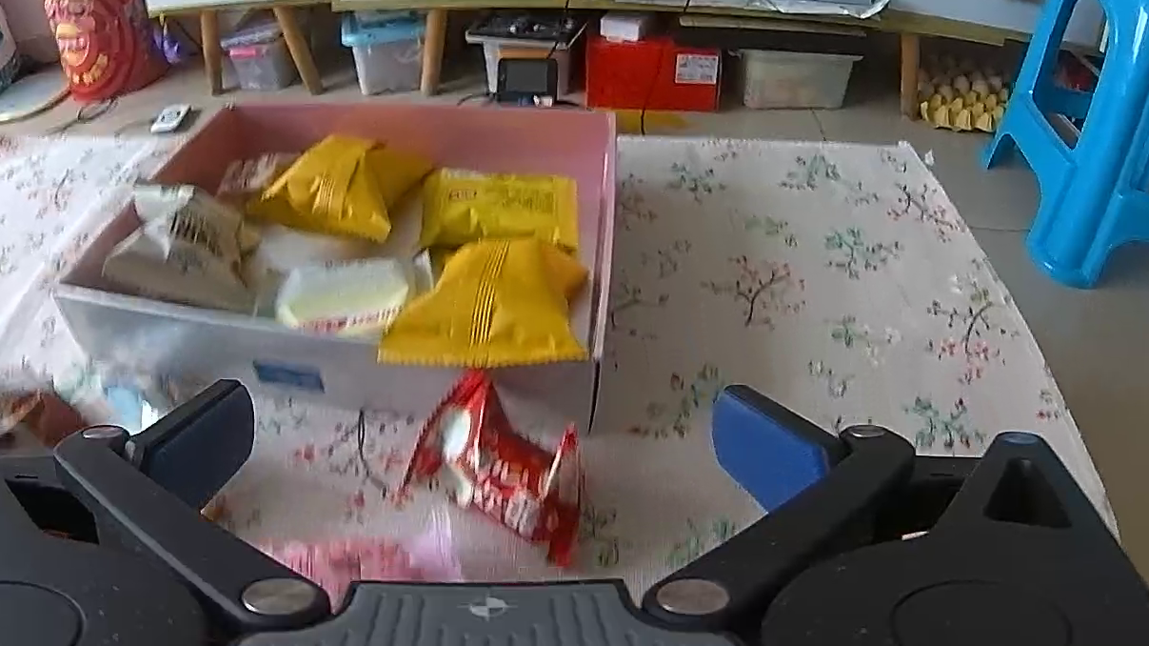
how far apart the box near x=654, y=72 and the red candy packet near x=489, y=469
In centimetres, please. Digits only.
99.4
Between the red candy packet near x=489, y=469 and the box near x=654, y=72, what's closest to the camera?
red candy packet
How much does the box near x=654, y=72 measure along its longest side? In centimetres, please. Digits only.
22.3
